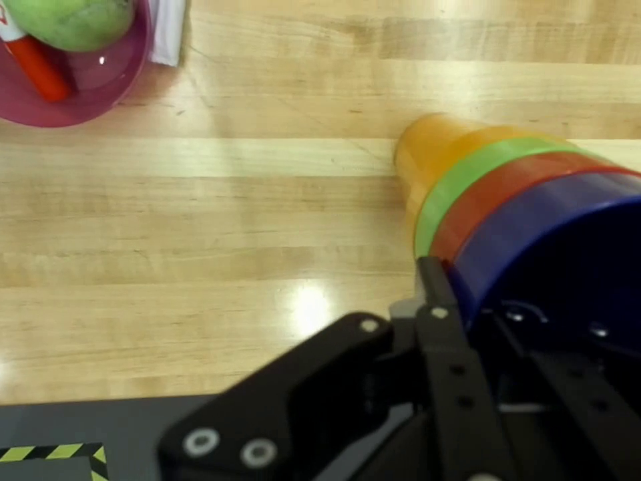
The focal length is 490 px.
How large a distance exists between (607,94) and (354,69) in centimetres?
18.2

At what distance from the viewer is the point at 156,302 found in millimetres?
369

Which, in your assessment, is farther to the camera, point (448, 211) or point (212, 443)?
point (448, 211)

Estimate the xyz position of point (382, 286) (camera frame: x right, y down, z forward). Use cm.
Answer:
(4.7, 3.5, 36.9)

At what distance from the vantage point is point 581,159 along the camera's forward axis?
151 mm

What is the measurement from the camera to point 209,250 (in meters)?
0.358

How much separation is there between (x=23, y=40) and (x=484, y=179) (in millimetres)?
262

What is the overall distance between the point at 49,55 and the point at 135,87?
4.7 centimetres

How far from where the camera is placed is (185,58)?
32.0 centimetres

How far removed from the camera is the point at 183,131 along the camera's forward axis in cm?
33.3

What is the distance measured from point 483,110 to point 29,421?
5.169ft

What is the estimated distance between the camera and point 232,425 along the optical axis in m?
0.090

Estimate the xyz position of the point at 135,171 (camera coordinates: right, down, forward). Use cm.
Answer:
(-12.3, -4.6, 34.0)

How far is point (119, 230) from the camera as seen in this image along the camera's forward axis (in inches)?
13.86

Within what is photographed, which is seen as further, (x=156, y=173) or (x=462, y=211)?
(x=156, y=173)

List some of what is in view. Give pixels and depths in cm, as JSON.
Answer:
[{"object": "dark blue cup", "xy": [550, 214], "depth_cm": 12.6}]

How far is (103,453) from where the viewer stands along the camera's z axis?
149.4 centimetres

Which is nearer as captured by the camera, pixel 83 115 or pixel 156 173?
pixel 83 115
